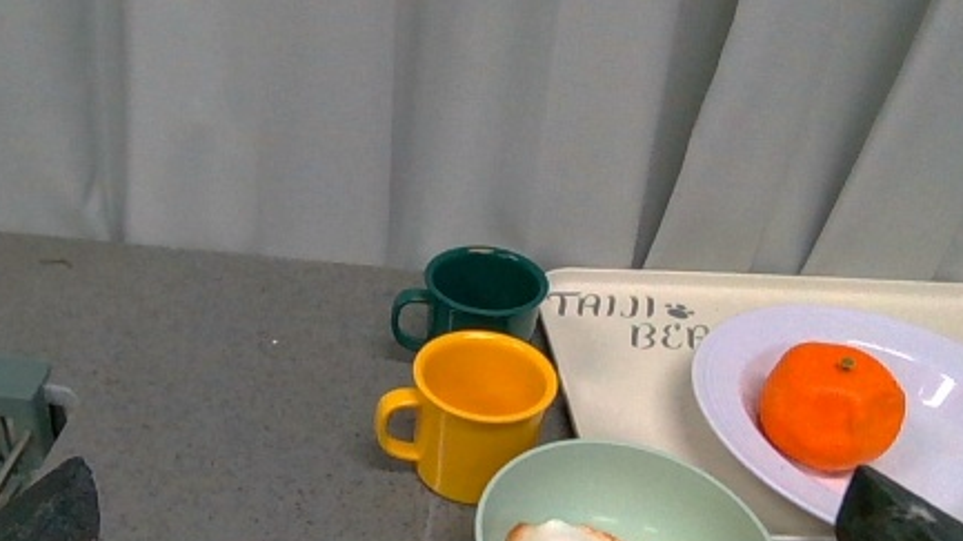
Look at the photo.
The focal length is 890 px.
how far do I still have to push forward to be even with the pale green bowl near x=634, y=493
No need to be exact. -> 264 mm along the approach axis.
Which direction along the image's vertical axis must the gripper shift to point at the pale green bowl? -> Should be down.
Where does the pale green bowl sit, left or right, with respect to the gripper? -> I'd say right.
